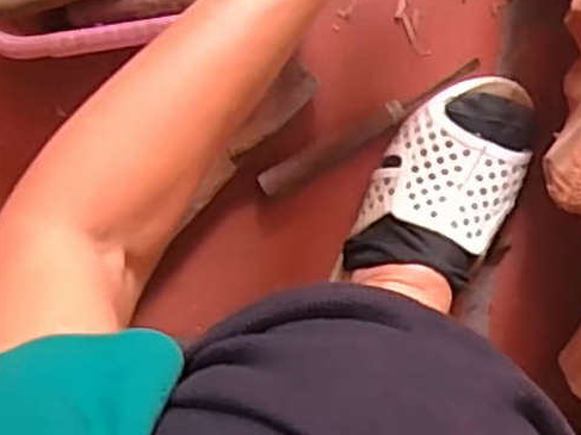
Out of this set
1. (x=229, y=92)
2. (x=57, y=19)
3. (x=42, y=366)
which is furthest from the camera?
(x=57, y=19)

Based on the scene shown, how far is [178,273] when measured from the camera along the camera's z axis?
56.0 cm

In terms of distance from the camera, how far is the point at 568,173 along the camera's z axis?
17.70 inches

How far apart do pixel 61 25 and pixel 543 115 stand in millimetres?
331

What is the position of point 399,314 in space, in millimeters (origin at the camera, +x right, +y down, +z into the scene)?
(29, 26, 214)

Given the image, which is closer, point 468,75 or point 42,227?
point 42,227

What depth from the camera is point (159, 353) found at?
8.02 inches

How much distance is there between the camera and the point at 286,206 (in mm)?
571

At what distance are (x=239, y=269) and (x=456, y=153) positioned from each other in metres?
0.18

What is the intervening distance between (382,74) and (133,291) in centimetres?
28.1

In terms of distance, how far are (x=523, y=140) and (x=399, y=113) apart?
83mm

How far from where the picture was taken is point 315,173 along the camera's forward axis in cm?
56.8

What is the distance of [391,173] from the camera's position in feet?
1.75

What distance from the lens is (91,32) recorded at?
484 millimetres

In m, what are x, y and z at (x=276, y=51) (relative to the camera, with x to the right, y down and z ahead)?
(-0.006, -0.075, 0.358)

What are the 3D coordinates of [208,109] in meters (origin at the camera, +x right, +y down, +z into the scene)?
(-0.035, -0.046, 0.338)

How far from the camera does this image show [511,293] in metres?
0.57

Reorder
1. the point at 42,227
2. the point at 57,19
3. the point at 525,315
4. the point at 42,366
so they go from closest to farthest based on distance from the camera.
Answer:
the point at 42,366 → the point at 42,227 → the point at 57,19 → the point at 525,315

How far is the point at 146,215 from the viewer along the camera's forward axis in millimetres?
335

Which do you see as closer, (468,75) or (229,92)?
(229,92)

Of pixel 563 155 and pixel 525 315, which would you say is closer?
pixel 563 155

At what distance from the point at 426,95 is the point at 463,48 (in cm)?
4.3

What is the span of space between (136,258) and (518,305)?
329mm
